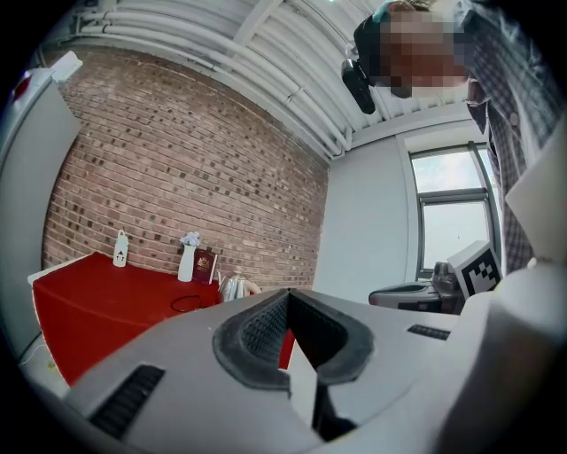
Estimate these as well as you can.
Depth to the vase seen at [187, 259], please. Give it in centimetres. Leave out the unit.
73.1

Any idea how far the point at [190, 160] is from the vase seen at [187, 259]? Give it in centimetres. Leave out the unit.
70.6

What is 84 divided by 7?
It's 12

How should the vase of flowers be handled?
Gently, keeping it upright

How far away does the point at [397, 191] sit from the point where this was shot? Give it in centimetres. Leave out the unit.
117.2

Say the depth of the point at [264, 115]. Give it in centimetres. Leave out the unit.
120.1

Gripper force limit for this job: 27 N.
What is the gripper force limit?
27 N

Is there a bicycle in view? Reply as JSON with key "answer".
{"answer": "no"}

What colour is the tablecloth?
The tablecloth is red.

